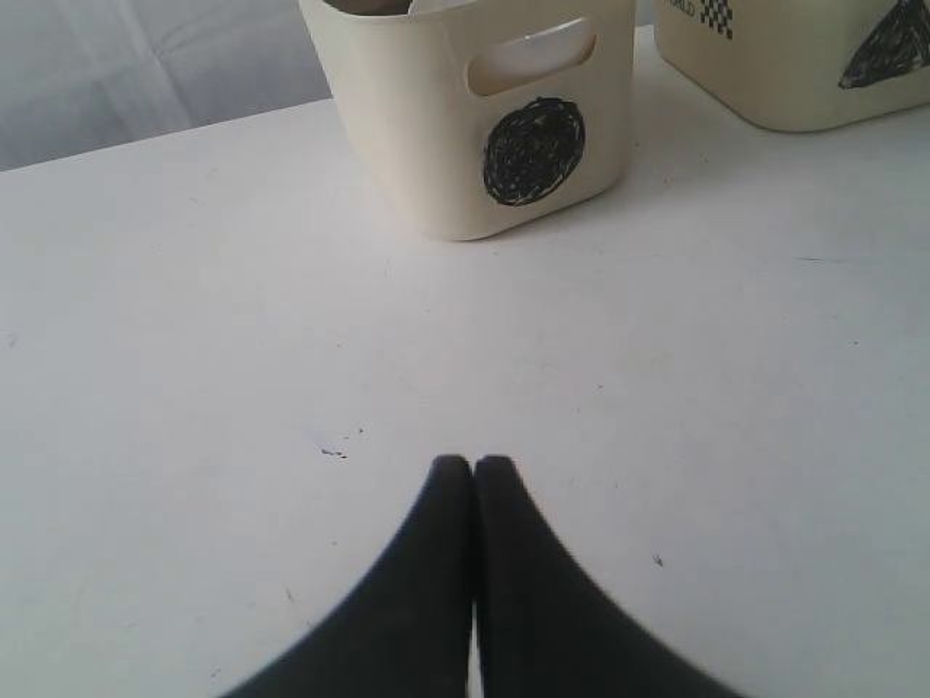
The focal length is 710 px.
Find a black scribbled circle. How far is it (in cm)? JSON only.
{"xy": [534, 149], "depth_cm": 41.9}
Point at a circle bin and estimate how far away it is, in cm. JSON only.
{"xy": [472, 156], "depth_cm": 40.7}
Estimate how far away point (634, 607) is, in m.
0.249
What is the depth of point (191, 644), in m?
0.266
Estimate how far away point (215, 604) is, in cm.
27.8
